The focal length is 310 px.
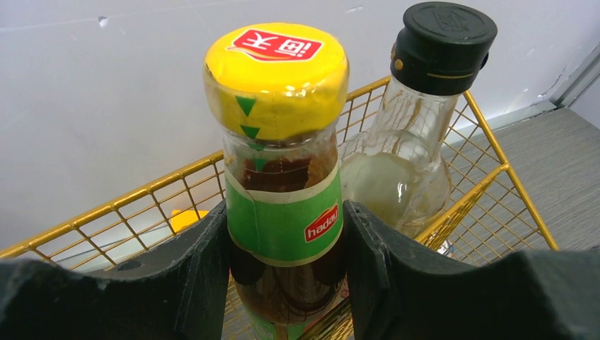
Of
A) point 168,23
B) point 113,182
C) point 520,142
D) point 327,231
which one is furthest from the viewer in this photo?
point 520,142

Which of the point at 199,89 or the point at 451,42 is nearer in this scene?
the point at 451,42

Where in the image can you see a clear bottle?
(407,177)

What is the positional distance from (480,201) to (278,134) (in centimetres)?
42.0

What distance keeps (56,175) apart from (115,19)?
154 mm

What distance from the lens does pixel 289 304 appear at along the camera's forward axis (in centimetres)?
11.2

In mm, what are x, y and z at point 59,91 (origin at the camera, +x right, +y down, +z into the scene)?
(-174, -58, 218)

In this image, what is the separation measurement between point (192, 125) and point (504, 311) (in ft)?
0.95

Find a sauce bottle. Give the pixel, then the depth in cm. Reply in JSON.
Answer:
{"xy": [283, 219], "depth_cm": 9.3}

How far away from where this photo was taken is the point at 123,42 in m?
0.21

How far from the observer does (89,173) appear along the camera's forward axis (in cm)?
27.9

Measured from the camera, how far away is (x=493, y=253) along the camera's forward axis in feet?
1.19

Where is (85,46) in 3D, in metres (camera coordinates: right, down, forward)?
(-0.145, -0.084, 0.205)

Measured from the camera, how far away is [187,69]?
0.809 feet

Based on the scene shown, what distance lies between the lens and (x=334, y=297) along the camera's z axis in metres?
0.10

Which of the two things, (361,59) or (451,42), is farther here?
(361,59)

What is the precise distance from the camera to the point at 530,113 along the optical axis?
0.55m

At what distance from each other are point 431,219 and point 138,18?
22.5 centimetres

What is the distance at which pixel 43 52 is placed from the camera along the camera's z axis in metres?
0.20
